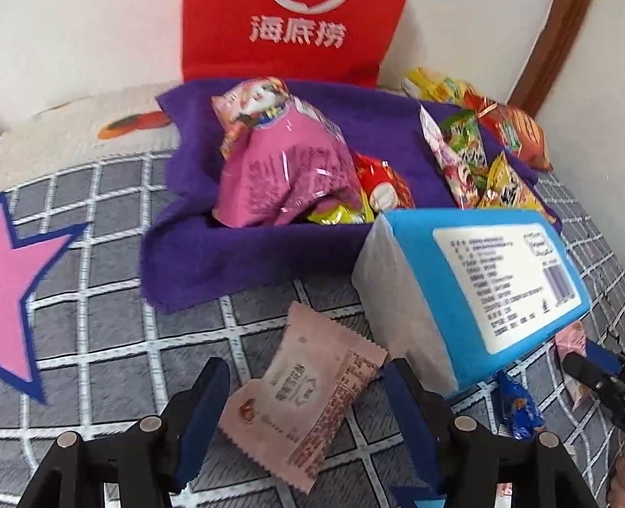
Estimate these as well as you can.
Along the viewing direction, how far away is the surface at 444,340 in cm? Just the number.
10.7
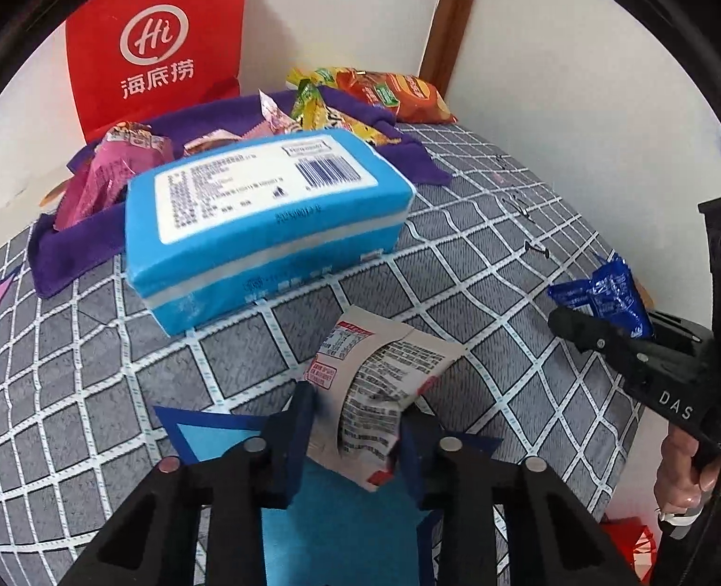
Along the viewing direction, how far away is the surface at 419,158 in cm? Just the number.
25.5
